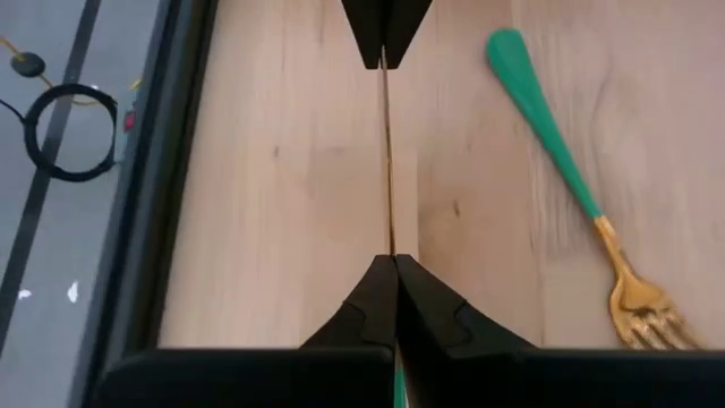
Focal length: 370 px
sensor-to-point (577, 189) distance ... 14.5cm.
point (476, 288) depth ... 14.4cm.
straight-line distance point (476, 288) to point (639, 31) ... 14.0cm.
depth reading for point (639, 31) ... 16.6cm.
